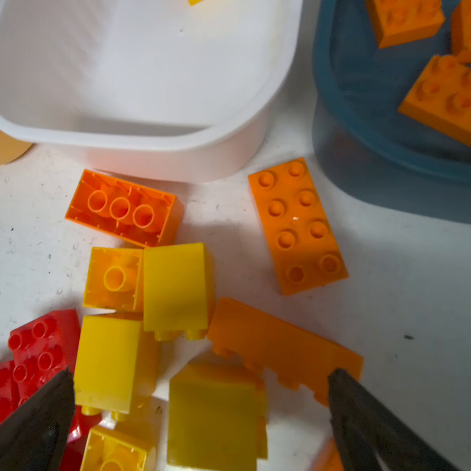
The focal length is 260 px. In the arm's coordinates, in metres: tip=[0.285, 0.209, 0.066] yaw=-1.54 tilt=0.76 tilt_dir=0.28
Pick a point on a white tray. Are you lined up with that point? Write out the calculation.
White tray: at (146, 85)
Spot straight below the gripper: (219, 363)
Offset right in the image ~ -0.054 m
Offset up in the image ~ 0.172 m
Image right, in the arm's axes = (cos(yaw), sin(yaw)) = (cos(-1.54), sin(-1.54)) = (0.031, -1.000)
Image up, in the arm's axes = (-sin(yaw), cos(yaw)) = (1.000, 0.031)
Move = offset right * image right + offset up * image up = -0.054 * (0.031, -1.000) + 0.172 * (1.000, 0.031) = (0.170, 0.059) m
Target = tip + move = (0.285, 0.209) + (0.170, 0.059) = (0.455, 0.268) m
Distance to move = sqrt(0.170**2 + 0.059**2) = 0.180 m
Lined up (within 0.02 m)? 0.180 >= 0.02, so no
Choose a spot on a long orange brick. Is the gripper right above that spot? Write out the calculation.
Long orange brick: at (272, 344)
Spot straight below the gripper: (219, 363)
Offset right in the image ~ 0.025 m
Offset up in the image ~ 0.010 m
Image right, in the arm's axes = (cos(yaw), sin(yaw)) = (cos(-1.54), sin(-1.54)) = (0.031, -1.000)
Image up, in the arm's axes = (-sin(yaw), cos(yaw)) = (1.000, 0.031)
Move = offset right * image right + offset up * image up = 0.025 * (0.031, -1.000) + 0.010 * (1.000, 0.031) = (0.011, -0.025) m
Target = tip + move = (0.285, 0.209) + (0.011, -0.025) = (0.296, 0.184) m
Distance to move = sqrt(0.011**2 + (-0.025)**2) = 0.027 m
Lined up (within 0.02 m)? 0.027 >= 0.02, so no
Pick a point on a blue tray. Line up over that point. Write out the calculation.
Blue tray: at (392, 161)
Spot straight below the gripper: (219, 363)
Offset right in the image ~ 0.067 m
Offset up in the image ~ 0.070 m
Image right, in the arm's axes = (cos(yaw), sin(yaw)) = (cos(-1.54), sin(-1.54)) = (0.031, -1.000)
Image up, in the arm's axes = (-sin(yaw), cos(yaw)) = (1.000, 0.031)
Move = offset right * image right + offset up * image up = 0.067 * (0.031, -1.000) + 0.070 * (1.000, 0.031) = (0.072, -0.065) m
Target = tip + move = (0.285, 0.209) + (0.072, -0.065) = (0.357, 0.144) m
Distance to move = sqrt(0.072**2 + (-0.065)**2) = 0.097 m
Lined up before moving (within 0.02 m)? 0.097 >= 0.02, so no
